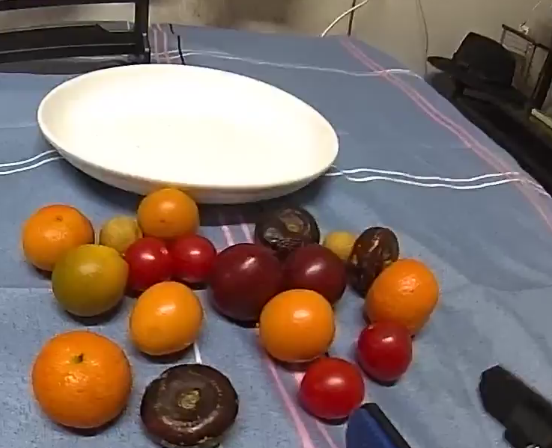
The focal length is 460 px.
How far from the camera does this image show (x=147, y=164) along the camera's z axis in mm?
348

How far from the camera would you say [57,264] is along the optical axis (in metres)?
0.22

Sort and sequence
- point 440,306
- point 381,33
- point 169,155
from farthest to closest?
1. point 381,33
2. point 169,155
3. point 440,306

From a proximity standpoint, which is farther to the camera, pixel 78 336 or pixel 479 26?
pixel 479 26

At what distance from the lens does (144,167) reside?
1.131ft

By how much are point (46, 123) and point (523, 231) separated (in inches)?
17.03

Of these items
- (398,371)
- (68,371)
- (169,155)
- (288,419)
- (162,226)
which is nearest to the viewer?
(68,371)

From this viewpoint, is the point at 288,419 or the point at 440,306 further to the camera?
the point at 440,306

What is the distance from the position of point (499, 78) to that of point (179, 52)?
101.3 cm

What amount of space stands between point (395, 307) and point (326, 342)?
4.9 cm

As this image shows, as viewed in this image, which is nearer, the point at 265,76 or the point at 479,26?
the point at 265,76

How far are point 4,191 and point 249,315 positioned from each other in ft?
0.68

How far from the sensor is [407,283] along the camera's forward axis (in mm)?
250

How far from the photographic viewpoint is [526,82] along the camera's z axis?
139.7 centimetres

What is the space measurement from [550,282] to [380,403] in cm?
22.6

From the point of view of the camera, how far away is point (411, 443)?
0.682ft

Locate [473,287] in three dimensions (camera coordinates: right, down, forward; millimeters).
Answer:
(147, 41, 313)

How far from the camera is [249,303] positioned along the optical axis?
0.778 ft

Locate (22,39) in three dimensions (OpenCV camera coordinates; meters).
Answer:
(-0.283, -0.232, 0.457)

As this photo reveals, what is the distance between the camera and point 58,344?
6.74 inches

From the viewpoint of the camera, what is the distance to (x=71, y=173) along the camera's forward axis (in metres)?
0.32

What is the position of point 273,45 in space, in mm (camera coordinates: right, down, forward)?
(8, -296, 728)

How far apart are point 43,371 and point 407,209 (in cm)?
31.7
